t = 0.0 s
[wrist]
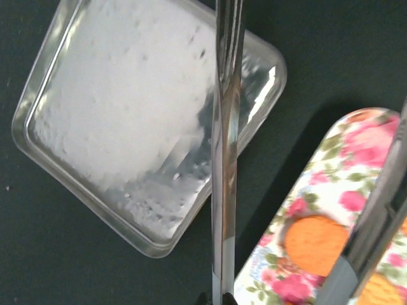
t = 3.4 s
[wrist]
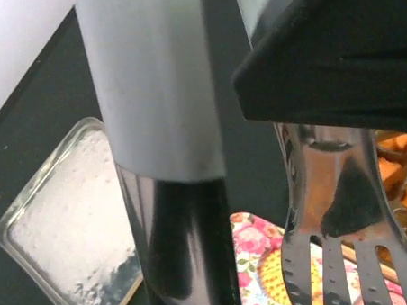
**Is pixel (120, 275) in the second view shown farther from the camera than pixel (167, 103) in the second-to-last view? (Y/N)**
Y.

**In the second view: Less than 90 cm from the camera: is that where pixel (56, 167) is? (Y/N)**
Y.

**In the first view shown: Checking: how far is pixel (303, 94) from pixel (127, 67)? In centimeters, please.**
13

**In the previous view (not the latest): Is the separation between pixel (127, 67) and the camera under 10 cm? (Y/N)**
N.

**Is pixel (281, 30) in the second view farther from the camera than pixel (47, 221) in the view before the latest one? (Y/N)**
N.

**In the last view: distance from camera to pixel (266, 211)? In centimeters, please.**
39

